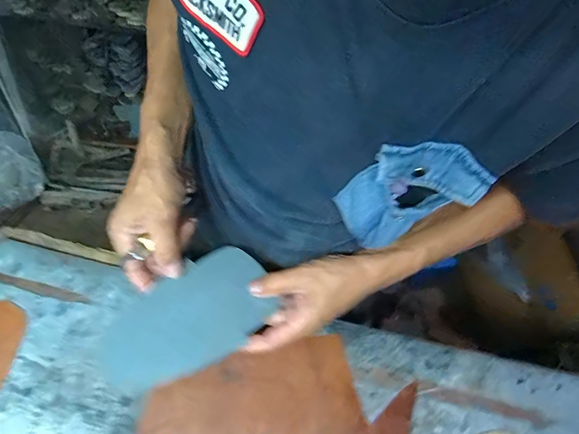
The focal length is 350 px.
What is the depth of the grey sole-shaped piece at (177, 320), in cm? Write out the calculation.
Opposite edges: (101, 368), (265, 272)
Actual size ≈ 18.9 cm
Apparent size = √((265 - 101)² + (368 - 272)²) = 190 px
Distance from the camera = focal length × actual size / apparent size = 350 × 18.9 / 190 = 34.8 cm
